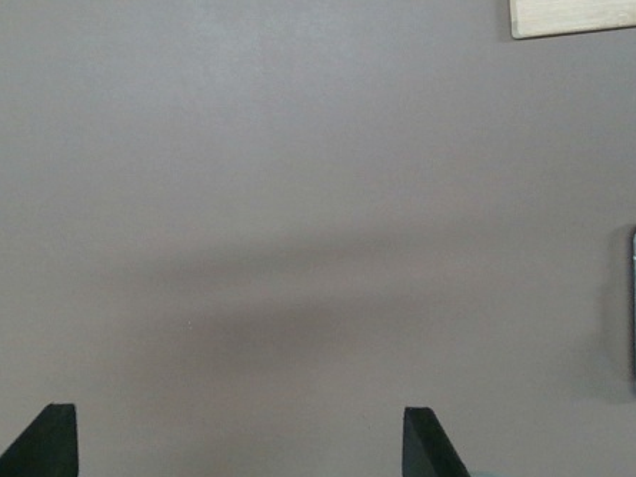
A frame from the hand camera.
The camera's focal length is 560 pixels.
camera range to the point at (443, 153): 57.6 centimetres
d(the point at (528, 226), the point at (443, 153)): 12.0 centimetres
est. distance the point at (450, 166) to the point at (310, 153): 14.5 centimetres
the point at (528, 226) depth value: 59.8 centimetres
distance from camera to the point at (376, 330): 60.8 centimetres
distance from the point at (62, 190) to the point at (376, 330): 36.3 centimetres
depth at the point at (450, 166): 57.9 centimetres
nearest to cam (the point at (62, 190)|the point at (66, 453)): the point at (66, 453)
